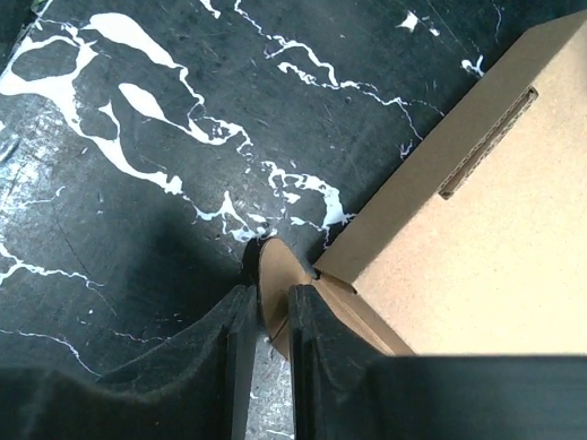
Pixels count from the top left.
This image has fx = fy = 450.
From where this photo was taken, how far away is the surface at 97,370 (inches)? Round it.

Approximately 6 in

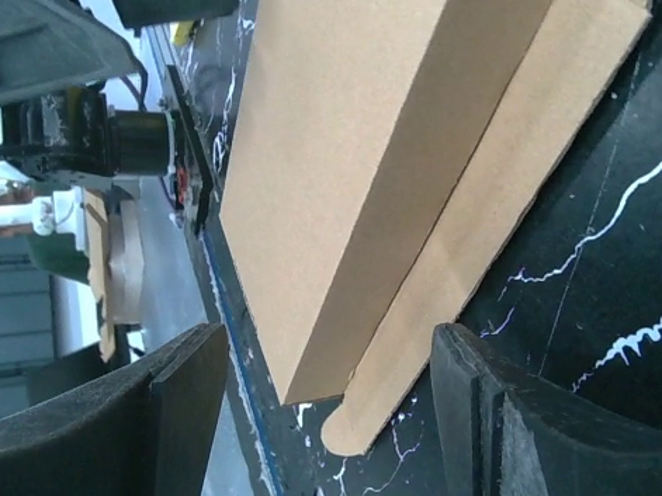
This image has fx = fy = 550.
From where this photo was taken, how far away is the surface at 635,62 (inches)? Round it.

Approximately 5 in

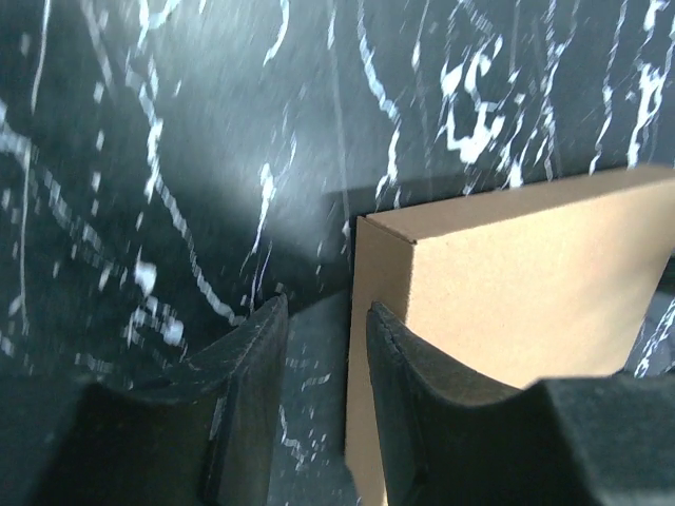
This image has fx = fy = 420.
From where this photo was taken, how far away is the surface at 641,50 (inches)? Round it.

Approximately 8 in

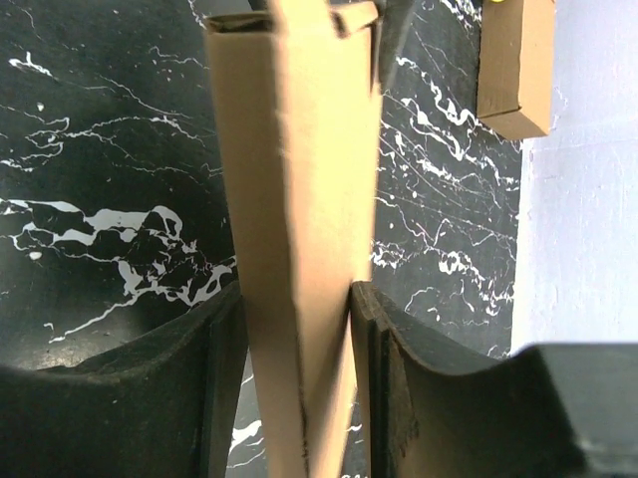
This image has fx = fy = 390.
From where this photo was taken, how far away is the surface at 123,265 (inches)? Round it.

Approximately 8 in

